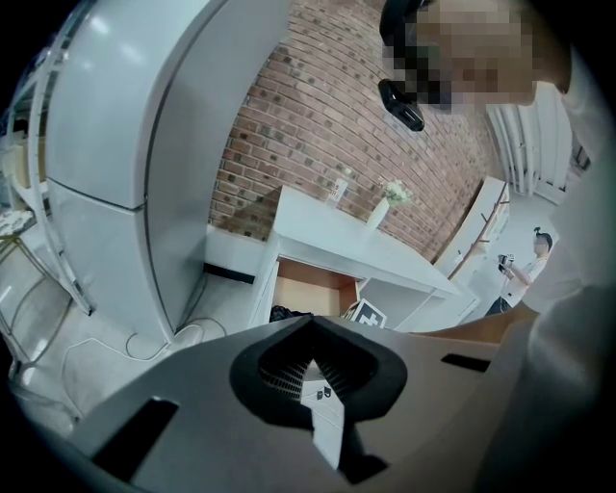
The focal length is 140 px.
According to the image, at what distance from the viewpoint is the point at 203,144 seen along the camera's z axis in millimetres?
365

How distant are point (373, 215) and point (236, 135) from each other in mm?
863

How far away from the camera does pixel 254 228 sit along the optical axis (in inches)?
33.92

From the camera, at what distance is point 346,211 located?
0.910 metres

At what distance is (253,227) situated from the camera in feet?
2.809

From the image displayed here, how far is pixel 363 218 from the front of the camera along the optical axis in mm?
958

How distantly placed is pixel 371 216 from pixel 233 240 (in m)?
0.843

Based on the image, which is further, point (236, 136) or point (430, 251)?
point (430, 251)

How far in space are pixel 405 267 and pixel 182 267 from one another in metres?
0.940

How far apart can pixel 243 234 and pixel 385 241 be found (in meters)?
0.844

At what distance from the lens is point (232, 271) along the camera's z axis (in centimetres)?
92.5

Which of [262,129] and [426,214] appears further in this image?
[426,214]

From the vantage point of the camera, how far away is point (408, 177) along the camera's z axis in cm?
84.9

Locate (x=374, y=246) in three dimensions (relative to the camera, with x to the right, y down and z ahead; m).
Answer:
(0.256, 0.002, 0.544)

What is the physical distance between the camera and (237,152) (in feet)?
2.046

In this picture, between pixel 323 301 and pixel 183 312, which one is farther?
pixel 183 312

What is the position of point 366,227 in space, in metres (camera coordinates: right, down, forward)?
(0.326, -0.104, 0.805)
